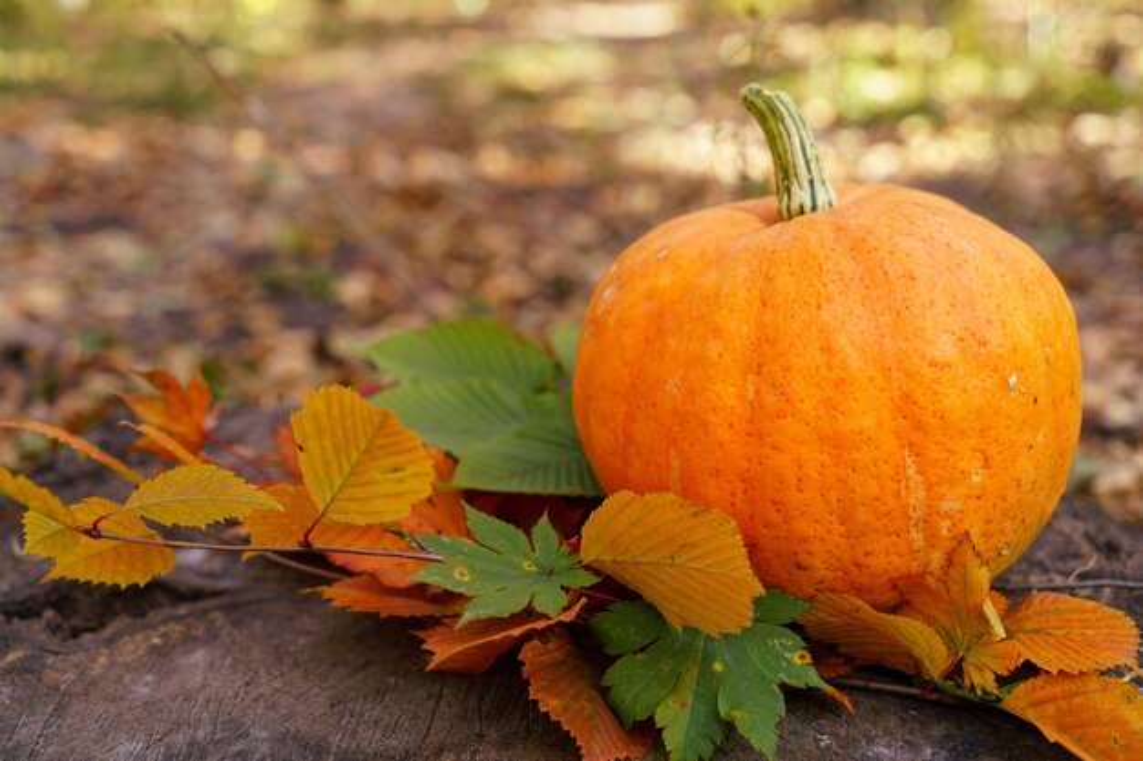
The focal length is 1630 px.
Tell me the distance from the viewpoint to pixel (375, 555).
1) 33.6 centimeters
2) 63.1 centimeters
2)
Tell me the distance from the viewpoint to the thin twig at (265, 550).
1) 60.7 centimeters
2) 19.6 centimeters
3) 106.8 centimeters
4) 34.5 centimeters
1)
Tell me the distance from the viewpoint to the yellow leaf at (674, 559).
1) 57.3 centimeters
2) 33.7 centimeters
1)
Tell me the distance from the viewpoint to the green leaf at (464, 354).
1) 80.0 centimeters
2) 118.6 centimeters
1)
